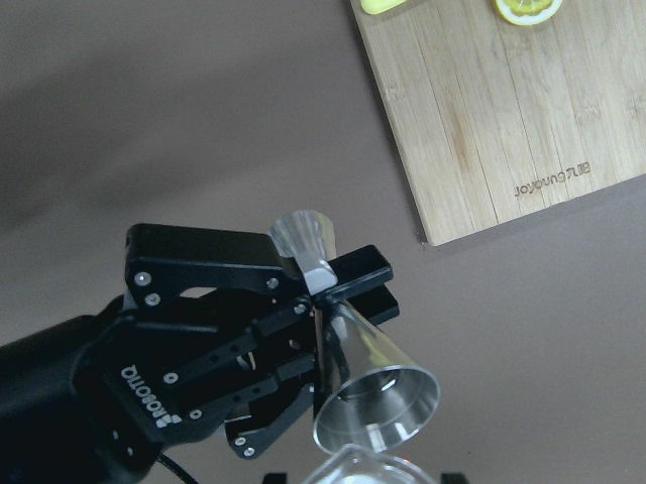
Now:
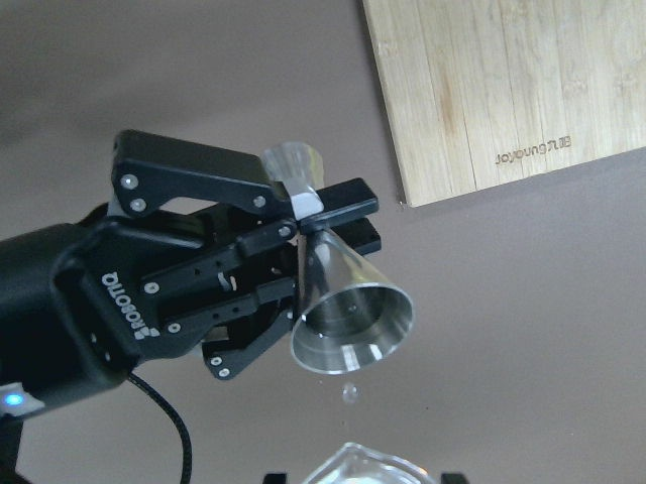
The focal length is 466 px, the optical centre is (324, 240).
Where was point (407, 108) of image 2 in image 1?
[419, 149]
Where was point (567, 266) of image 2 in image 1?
[601, 293]
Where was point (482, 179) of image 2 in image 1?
[503, 213]
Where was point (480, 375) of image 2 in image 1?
[522, 414]
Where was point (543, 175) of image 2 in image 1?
[565, 203]
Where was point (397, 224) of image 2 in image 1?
[420, 264]
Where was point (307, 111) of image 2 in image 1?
[320, 160]
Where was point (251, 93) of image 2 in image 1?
[264, 147]
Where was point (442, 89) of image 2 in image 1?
[453, 127]
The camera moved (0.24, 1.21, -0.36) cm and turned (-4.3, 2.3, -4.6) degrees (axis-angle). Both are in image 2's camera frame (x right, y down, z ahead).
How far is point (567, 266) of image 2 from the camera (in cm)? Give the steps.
Same point in image 1: (601, 293)
Lens distortion: small
With the camera's turn undone = (601, 293) rotated by (4.3, -2.3, 4.6) degrees = (571, 278)
Disparity in y = 278 - 266 = 12 px
Pixels from centre = 278 - 240 = 38 px
Depth = (focal length * move down - pixels from centre * move ahead) / disparity = (466 * 1.21 - 38 * (-0.36)) / 12 = (563.86 - (-13.68)) / 12 = 577.54 / 12 = 48.1 cm
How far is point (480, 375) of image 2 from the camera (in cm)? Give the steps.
Same point in image 1: (522, 414)
Lens distortion: small
With the camera's turn undone = (522, 414) rotated by (4.3, -2.3, 4.6) degrees = (483, 387)
Disparity in y = 387 - 375 = 12 px
Pixels from centre = 387 - 240 = 147 px
Depth = (focal length * move down - pixels from centre * move ahead) / disparity = (466 * 1.21 - 147 * (-0.36)) / 12 = (563.86 - (-52.92)) / 12 = 616.78 / 12 = 51.4 cm
